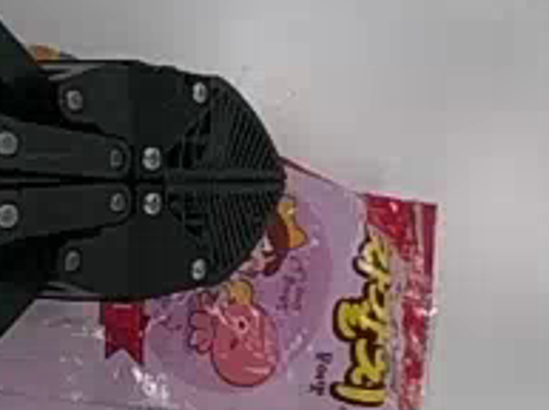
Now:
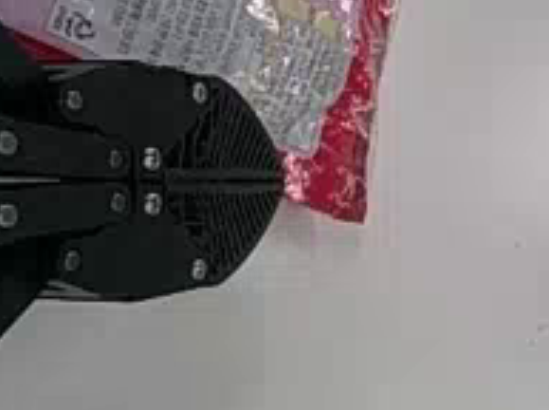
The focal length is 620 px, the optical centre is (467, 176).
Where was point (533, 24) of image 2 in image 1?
[518, 270]
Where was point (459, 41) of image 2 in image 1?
[442, 320]
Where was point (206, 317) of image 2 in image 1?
out of view
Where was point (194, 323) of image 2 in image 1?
out of view
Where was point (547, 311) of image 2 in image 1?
out of view
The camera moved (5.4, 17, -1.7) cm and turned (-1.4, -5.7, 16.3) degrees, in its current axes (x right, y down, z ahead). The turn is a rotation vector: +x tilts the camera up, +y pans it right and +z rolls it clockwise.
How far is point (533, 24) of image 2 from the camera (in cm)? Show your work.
Same point in image 1: (518, 270)
Lens distortion: small
Corrected for the turn = (518, 270) rotated by (1.4, 5.7, -16.3) degrees = (602, 229)
Shift in y = 229 - 24 = 205 px
Pixels from centre = 229 - 176 = 53 px
Depth = (focal length * move down - pixels from centre * move ahead) / shift = (620 * 17 - 53 * (-1.7)) / 205 = (10540 - (-90.1)) / 205 = 10630.1 / 205 = 51.9 cm
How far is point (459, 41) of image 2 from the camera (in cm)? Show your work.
Same point in image 1: (442, 320)
Lens distortion: small
Corrected for the turn = (442, 320) rotated by (1.4, 5.7, -16.3) degrees = (542, 297)
Shift in y = 297 - 41 = 256 px
Pixels from centre = 297 - 176 = 121 px
Depth = (focal length * move down - pixels from centre * move ahead) / shift = (620 * 17 - 121 * (-1.7)) / 256 = (10540 - (-205.7)) / 256 = 10745.7 / 256 = 42.0 cm
